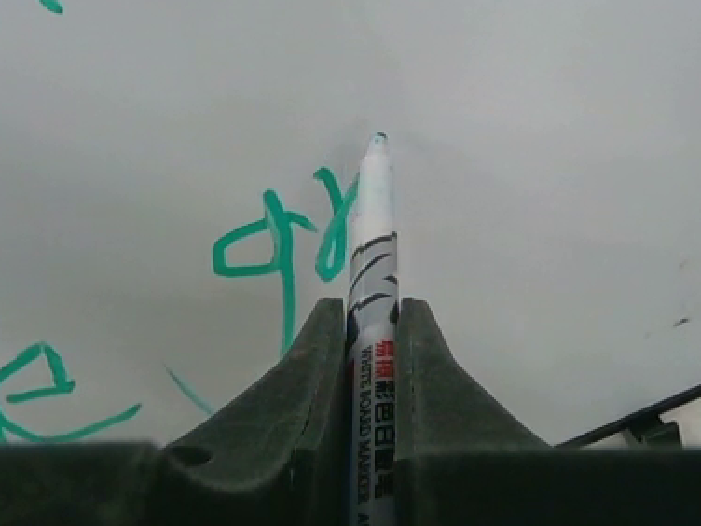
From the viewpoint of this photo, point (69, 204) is 19.6 centimeters away.
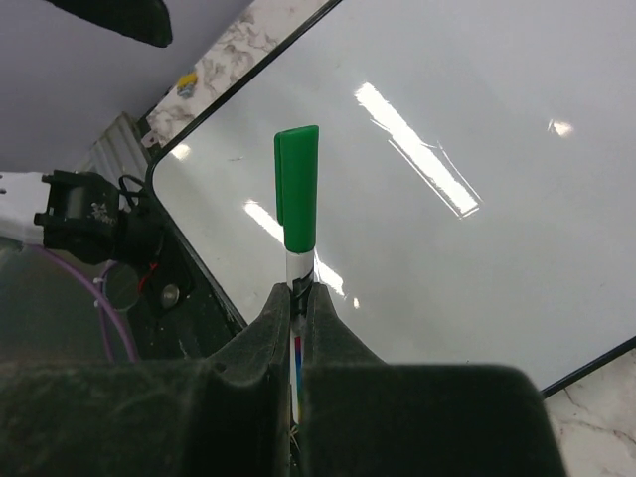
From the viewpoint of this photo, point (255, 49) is 56.0 centimeters away.
